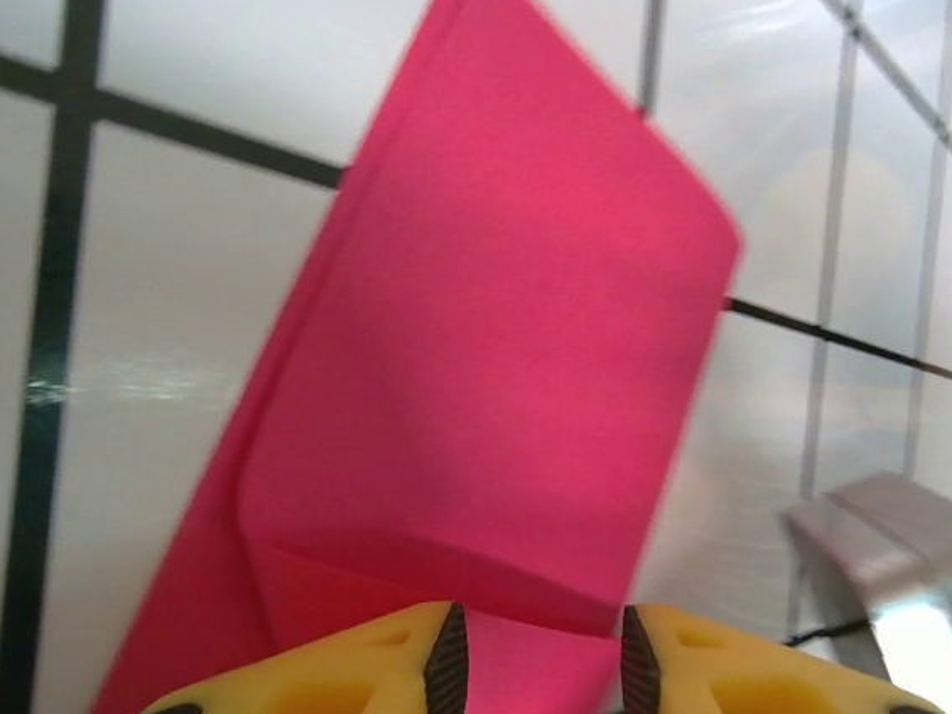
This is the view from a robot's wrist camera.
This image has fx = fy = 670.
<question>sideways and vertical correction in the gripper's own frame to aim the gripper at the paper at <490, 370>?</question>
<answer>left: 1.0 centimetres; up: 2.3 centimetres</answer>
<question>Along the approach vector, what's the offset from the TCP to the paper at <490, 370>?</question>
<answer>3.8 centimetres</answer>
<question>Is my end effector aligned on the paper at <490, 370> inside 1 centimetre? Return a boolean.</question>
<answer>false</answer>
